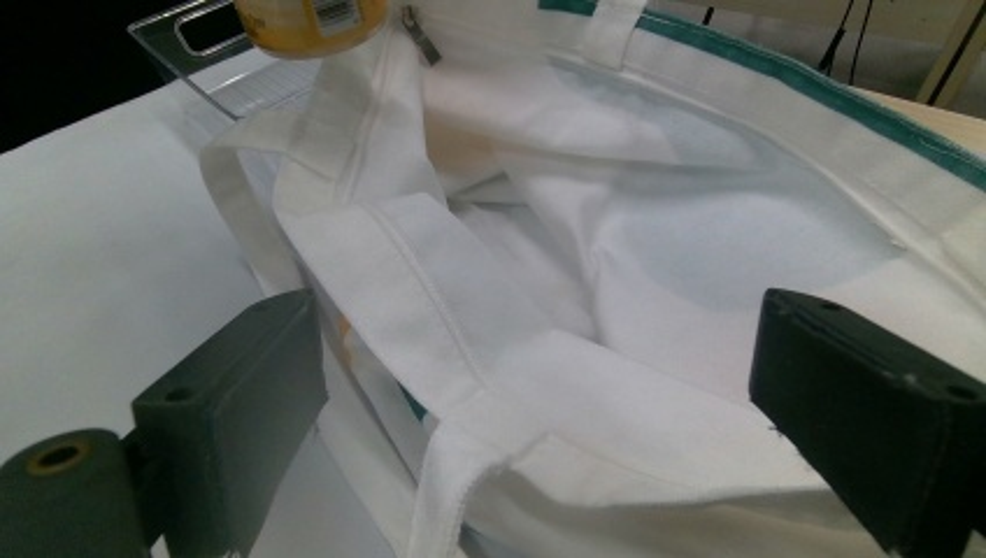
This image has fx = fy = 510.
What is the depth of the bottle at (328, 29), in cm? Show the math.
True span ≈ 5.6 cm
Endpoints: (245, 29), (377, 29)
Apparent span = 377 - 245 = 132 px
Distance from the camera = focal length · true span / apparent span = 510 · 5.6 / 132 = 21.6 cm
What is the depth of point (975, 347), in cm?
16.5
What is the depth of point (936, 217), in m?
0.180
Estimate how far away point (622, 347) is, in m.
0.214
